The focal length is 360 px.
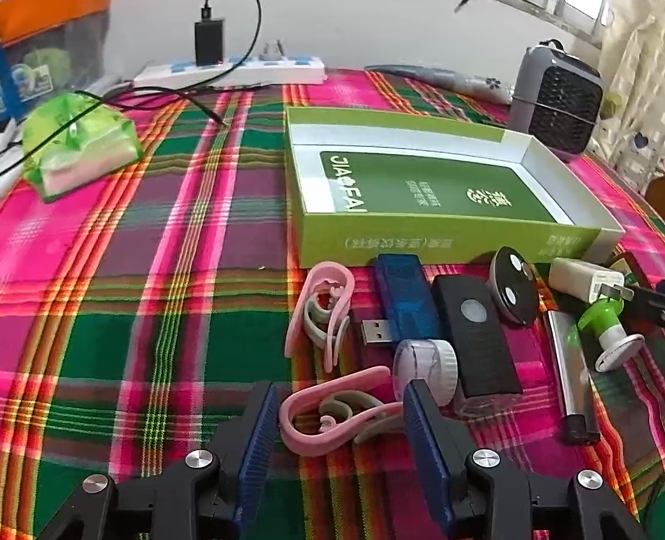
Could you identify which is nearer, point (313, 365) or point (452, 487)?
point (452, 487)

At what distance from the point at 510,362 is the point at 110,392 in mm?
170

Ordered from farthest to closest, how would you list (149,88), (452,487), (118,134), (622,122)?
1. (622,122)
2. (149,88)
3. (118,134)
4. (452,487)

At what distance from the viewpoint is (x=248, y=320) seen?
6.31 inches

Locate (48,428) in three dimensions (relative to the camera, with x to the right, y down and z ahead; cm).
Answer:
(-12.3, 6.5, 10.7)

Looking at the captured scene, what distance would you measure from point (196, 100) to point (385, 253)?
0.329m

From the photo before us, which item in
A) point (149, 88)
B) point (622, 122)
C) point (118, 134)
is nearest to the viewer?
point (118, 134)

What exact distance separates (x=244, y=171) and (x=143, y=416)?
0.184m

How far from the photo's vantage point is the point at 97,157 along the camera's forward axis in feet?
0.722

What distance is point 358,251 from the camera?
180 millimetres

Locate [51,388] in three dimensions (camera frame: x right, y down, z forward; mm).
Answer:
(-129, 51, 121)

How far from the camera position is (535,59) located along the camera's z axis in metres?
0.294

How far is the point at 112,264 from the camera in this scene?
17.7 centimetres

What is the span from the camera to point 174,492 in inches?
2.36

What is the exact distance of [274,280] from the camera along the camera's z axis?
0.586 ft

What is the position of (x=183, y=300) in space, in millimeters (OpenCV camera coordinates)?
(-73, 14, 164)

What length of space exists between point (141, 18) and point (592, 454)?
816 millimetres

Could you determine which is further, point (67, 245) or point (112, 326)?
point (67, 245)

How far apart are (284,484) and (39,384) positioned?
124 mm

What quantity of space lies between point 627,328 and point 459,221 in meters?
0.132

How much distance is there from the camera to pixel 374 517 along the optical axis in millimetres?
104

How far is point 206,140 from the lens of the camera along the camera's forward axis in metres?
0.286
